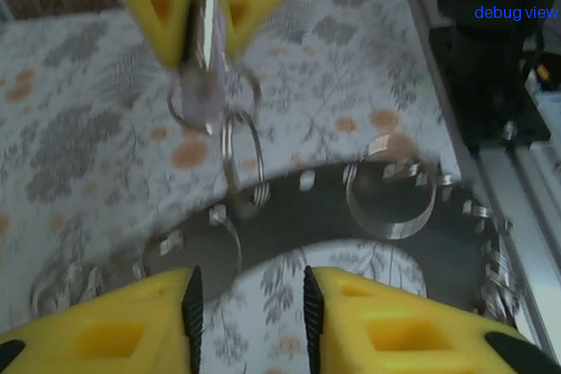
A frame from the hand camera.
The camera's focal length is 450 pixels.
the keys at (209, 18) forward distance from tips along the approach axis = 0.7in
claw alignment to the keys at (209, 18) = Left by 0.3in, up by 2.0in
